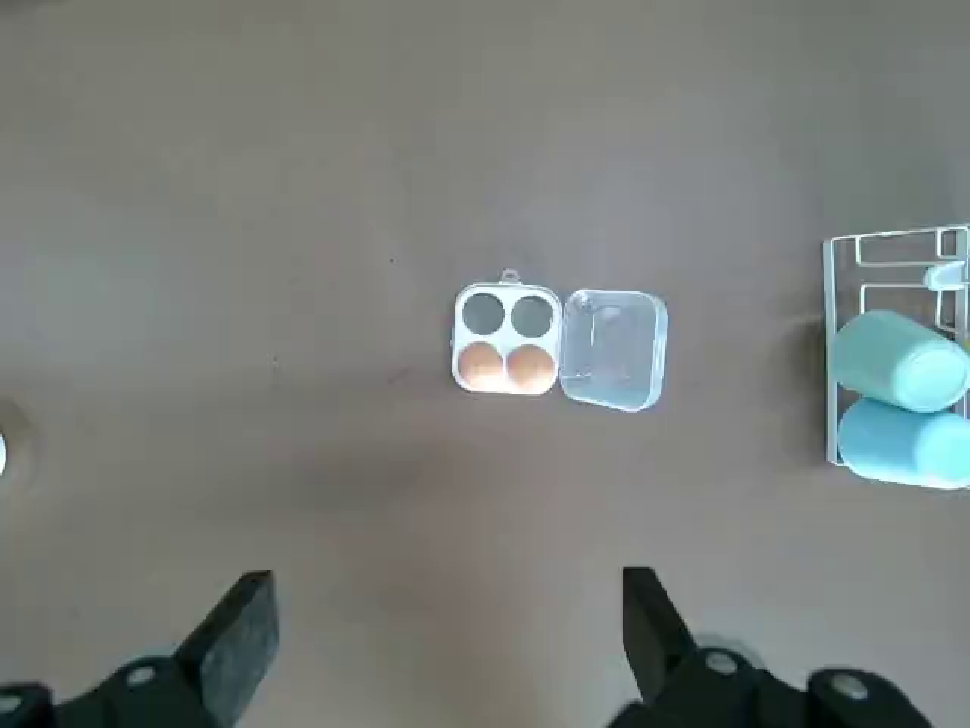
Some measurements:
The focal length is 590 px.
### can u tell if the carton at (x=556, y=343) is left or right of gripper
Use a full sentence.
With respect to the fingers, the carton is located on the right.

### Along the approach direction, how far is the carton past the fingertips? Use a full sentence.
The forward distance from the fingertips along the gripper's axis to the carton is 406 mm.

